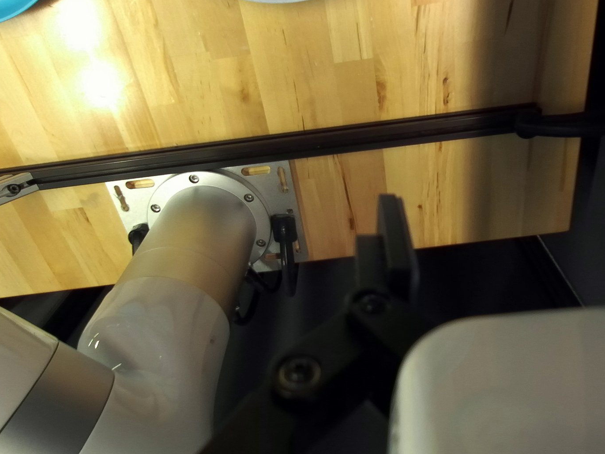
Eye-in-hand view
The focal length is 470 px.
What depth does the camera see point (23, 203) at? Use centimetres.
I'd estimate 51.6 centimetres.
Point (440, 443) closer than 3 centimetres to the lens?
No
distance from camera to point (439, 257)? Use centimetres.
Around 63.5 centimetres.
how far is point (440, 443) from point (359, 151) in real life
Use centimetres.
roughly 40.4 centimetres
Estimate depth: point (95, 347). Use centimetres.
Roughly 27.6 centimetres.
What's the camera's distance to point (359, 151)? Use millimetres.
450 millimetres, roughly.
